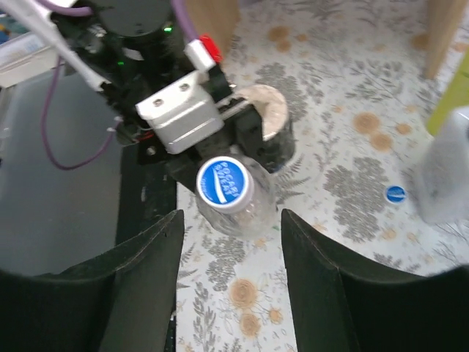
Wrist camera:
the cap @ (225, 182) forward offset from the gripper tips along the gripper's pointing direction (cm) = 1.7
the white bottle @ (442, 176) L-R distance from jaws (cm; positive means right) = 22.1
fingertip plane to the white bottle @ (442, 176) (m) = 0.117
